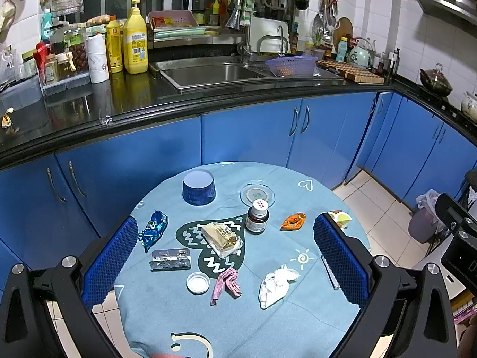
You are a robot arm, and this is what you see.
Prompt: Filling the blank in 'the white tissue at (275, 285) is to the ___ of the blue cup', which word makes it false, right or left?
Response: Left.

Prompt: After turning the image 90 degrees counterclockwise, is the white tissue below or above the blue foil wrapper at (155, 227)?
Response: Above.

Prompt: Would the blue foil wrapper be in the half of this photo touching the neighbouring image if the neighbour went on the left?
Response: Yes.

Prompt: If y coordinates were measured upward from the bottom edge of the photo, which of the white tissue or the blue foil wrapper would have the smaller y?
Response: The white tissue.

